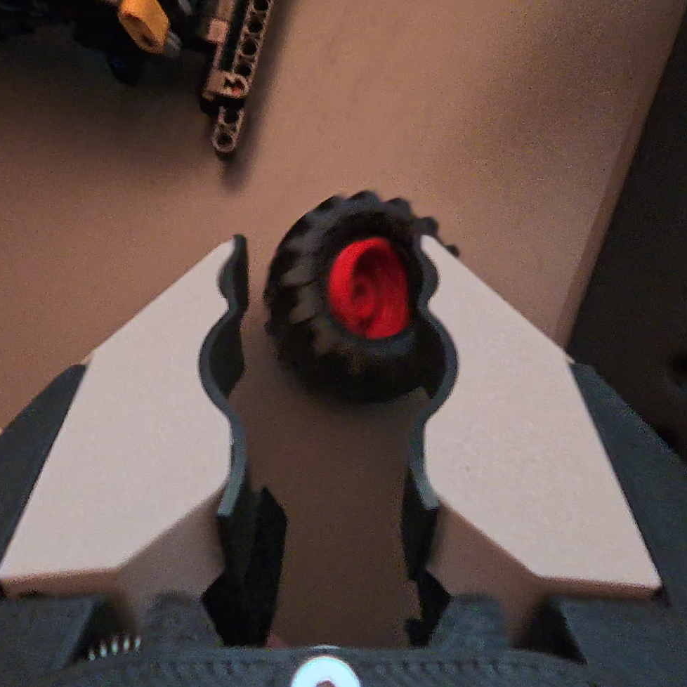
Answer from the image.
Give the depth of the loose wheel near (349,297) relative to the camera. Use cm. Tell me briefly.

Close to 14.4 centimetres.

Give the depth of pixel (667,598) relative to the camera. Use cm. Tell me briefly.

Close to 6.4 centimetres.

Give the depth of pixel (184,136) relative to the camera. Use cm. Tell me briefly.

Close to 18.2 centimetres.

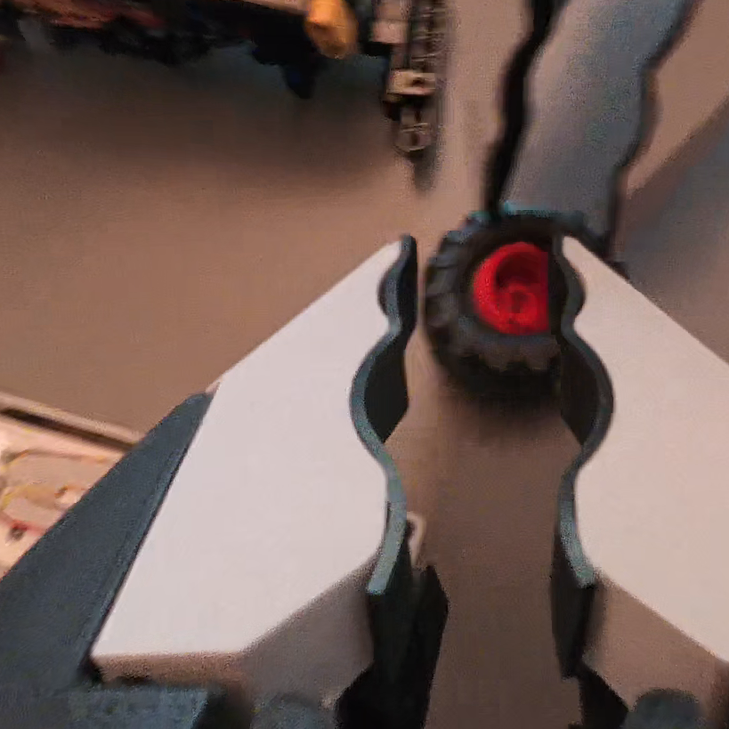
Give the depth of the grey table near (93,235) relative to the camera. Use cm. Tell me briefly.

Close to 23.8 centimetres.

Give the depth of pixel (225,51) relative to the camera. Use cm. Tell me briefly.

Close to 24.5 centimetres.

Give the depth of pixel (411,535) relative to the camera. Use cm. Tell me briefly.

Close to 19.7 centimetres.

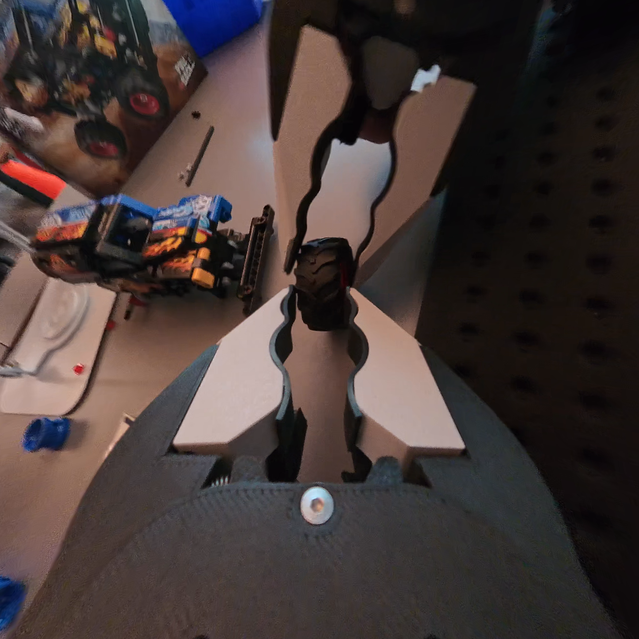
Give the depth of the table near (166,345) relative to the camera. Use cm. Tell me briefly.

Close to 24.7 centimetres.

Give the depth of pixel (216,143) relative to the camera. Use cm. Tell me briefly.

Close to 33.9 centimetres.

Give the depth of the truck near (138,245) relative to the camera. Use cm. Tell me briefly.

Close to 21.4 centimetres.

